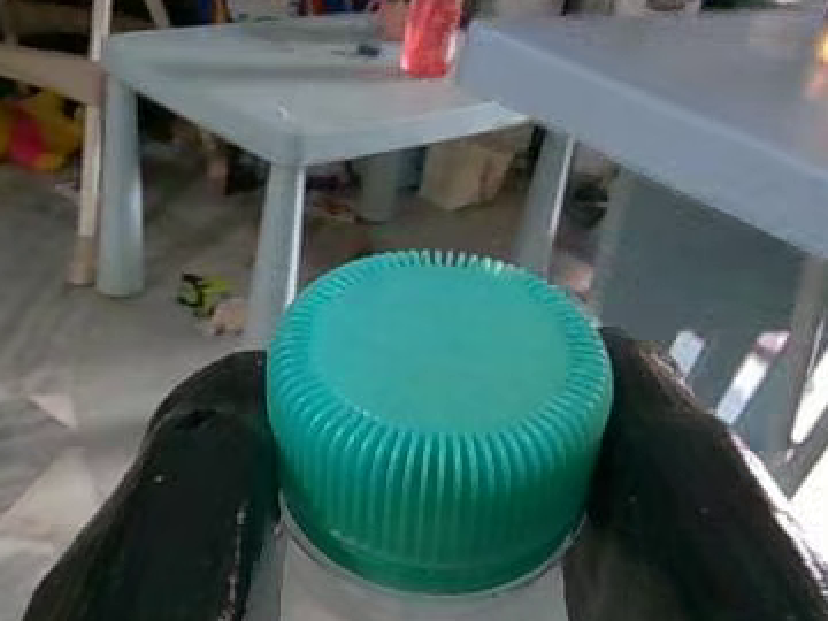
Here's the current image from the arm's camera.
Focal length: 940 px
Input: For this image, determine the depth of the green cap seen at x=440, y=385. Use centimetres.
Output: Around 7.9 centimetres.
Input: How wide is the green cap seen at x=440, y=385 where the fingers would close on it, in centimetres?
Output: Around 2.8 centimetres.
